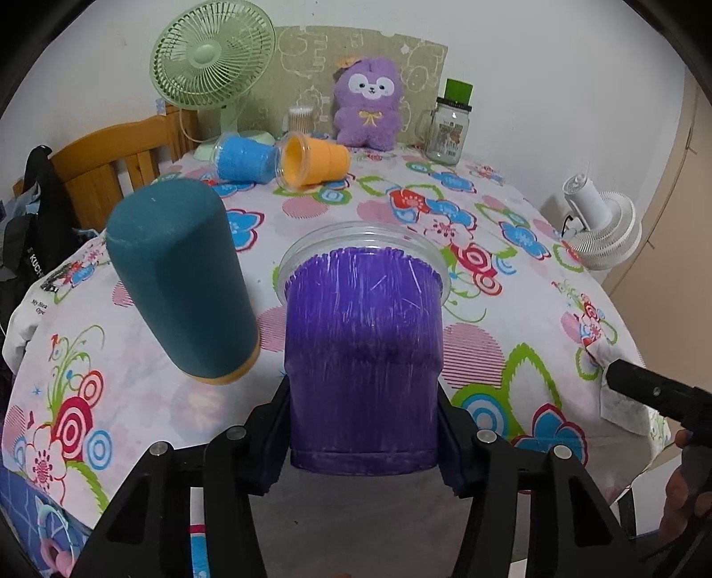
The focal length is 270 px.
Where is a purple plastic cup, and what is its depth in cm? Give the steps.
Pixel: (362, 290)
Edges: (285, 347), (442, 350)
Span in the image = √((442 - 285)² + (350 - 347)²) = 157 px
Actual span ≈ 5.6 cm
Depth = focal length · actual span / span in the image = 270 · 5.6 / 157 = 9.6 cm
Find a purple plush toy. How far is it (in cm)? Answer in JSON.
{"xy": [369, 91], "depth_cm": 40.5}
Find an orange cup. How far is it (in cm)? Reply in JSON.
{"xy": [307, 161], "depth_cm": 28.0}
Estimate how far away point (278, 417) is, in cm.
8.5
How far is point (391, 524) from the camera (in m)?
0.106
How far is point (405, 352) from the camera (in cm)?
8.4
